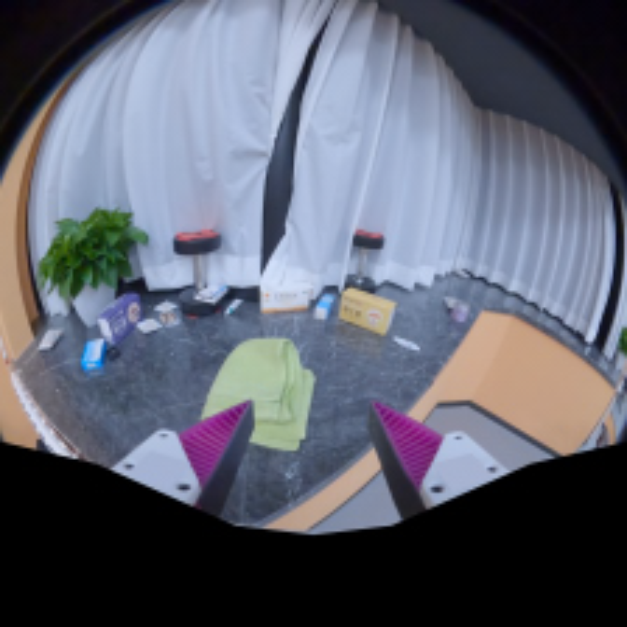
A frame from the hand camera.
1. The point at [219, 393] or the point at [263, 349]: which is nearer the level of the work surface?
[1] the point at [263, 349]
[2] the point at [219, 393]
2
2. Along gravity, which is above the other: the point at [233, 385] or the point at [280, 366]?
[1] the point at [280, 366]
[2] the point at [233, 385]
1
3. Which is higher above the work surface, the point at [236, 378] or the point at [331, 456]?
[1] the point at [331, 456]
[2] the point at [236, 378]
2
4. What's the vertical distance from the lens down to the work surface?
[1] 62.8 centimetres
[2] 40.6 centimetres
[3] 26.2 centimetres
2
